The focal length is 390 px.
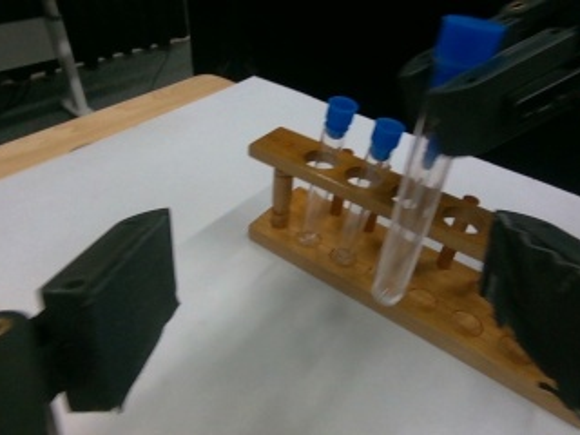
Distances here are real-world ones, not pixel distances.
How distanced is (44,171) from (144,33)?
7.181 ft

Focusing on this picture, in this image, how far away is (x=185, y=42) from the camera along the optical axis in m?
2.44

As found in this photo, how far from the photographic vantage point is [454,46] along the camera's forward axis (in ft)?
0.36

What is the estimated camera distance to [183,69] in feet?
7.04

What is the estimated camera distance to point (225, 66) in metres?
1.38

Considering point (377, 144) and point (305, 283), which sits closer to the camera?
point (377, 144)

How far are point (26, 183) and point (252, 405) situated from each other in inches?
11.13

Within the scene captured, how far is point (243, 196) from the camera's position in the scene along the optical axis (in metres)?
0.35

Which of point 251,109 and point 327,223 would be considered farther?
point 251,109

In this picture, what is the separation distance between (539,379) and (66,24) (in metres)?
2.29

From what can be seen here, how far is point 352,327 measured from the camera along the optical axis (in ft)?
0.84

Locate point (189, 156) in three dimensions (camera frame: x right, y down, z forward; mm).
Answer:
(-101, -61, 395)

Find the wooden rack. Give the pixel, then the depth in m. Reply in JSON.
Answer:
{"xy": [415, 299], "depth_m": 0.258}

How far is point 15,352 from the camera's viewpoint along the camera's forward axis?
0.05m

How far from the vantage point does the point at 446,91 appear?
0.11m

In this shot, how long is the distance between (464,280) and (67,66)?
1706mm

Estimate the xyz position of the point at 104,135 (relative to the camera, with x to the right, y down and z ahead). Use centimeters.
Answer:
(-21.4, -9.5, 45.1)

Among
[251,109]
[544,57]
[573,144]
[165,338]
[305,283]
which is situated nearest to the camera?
[544,57]

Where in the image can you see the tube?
[410, 218]
